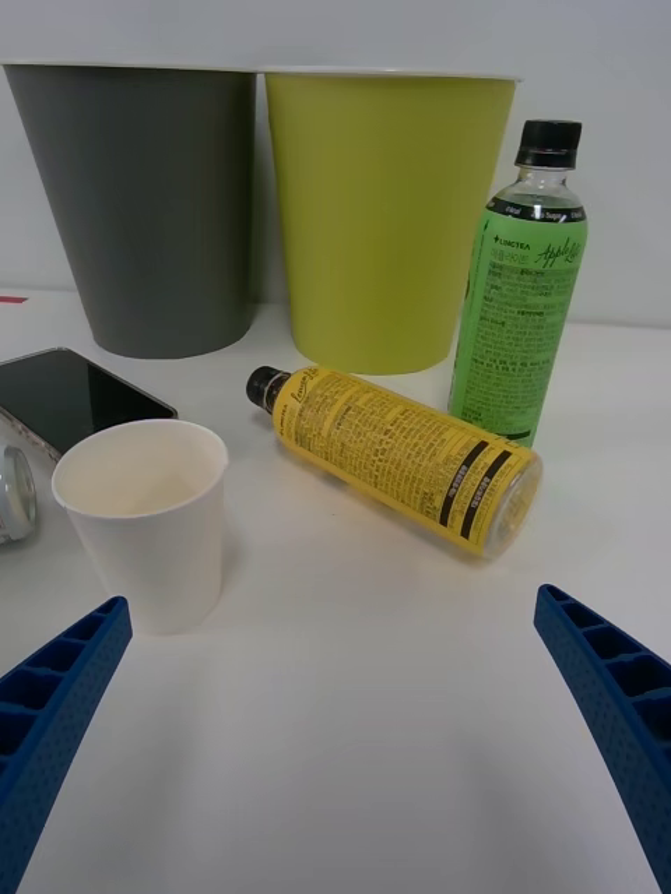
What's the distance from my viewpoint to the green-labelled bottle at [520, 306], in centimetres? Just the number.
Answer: 31.5
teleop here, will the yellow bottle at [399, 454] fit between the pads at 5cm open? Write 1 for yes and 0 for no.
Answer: 0
